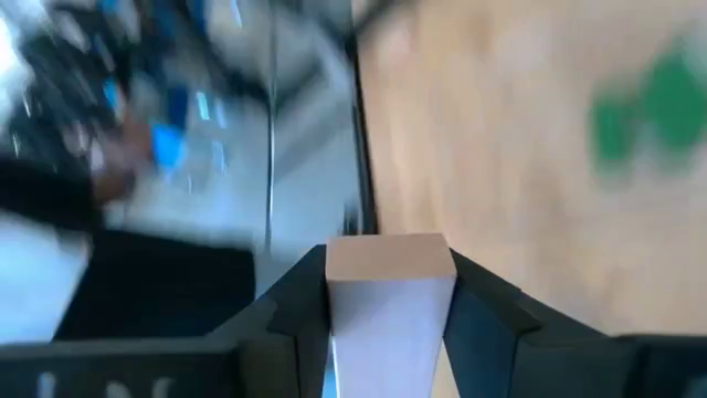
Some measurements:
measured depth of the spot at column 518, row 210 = 375 mm
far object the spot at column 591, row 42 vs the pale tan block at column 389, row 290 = the spot at column 591, row 42
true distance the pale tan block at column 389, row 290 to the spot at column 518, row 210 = 336 mm
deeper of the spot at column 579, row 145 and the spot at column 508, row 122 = the spot at column 508, row 122
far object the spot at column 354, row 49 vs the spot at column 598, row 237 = the spot at column 354, row 49
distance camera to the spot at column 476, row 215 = 413 mm
